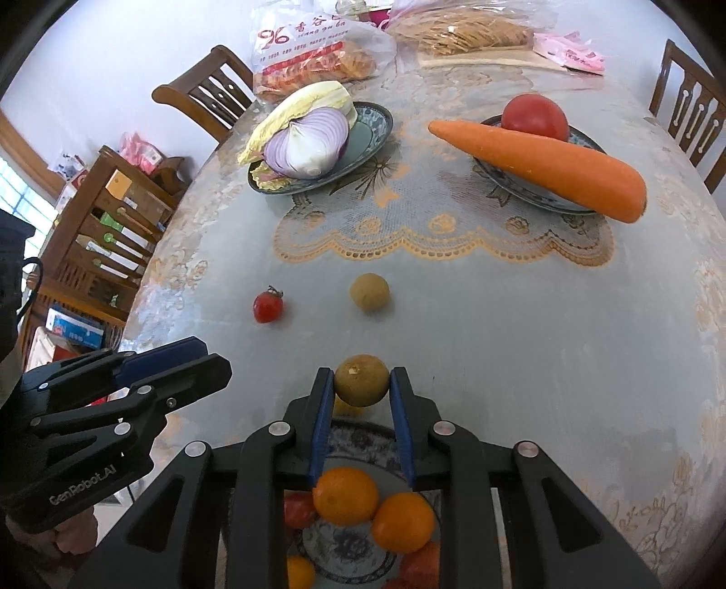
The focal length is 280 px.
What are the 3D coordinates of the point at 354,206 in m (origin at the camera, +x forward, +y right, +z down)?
(0.236, -0.009, -0.086)

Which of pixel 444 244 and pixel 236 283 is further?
pixel 236 283

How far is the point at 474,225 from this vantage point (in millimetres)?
194

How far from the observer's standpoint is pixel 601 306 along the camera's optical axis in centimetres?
14.1

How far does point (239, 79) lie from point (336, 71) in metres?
0.66

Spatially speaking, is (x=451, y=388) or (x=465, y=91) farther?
(x=465, y=91)

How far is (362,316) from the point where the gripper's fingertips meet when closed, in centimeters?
6.8

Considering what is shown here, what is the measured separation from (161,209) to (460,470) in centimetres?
86.4

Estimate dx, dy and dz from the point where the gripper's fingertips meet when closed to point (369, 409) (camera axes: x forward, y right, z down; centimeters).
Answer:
(3.5, 0.2, 2.9)

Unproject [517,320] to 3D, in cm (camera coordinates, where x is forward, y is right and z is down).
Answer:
(15.9, 9.8, 1.0)

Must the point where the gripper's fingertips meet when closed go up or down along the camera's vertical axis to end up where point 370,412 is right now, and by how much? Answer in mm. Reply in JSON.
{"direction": "down", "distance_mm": 30}

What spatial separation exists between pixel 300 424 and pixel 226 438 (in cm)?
15.1

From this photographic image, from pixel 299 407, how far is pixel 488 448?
0.06 metres

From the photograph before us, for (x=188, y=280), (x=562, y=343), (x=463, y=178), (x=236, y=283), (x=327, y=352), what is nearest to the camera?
(x=562, y=343)

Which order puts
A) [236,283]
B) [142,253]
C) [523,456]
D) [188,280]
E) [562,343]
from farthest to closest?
[142,253] → [188,280] → [236,283] → [562,343] → [523,456]

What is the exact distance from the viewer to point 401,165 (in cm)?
24.3

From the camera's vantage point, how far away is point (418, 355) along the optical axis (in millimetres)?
170

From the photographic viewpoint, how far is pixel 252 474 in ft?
0.19

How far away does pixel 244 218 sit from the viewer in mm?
282

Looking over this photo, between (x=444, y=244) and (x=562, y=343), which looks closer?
(x=562, y=343)

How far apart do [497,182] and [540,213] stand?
0.04 m

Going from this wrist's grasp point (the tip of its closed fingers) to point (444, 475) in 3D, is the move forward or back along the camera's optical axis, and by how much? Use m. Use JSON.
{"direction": "back", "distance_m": 0.064}

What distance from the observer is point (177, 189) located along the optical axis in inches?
51.30

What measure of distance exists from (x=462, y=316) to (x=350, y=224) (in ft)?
0.40

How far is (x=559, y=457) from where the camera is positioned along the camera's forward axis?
0.382 ft

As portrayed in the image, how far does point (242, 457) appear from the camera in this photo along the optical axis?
0.06 meters

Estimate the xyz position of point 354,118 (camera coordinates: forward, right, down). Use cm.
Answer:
(28.2, -1.1, -22.3)
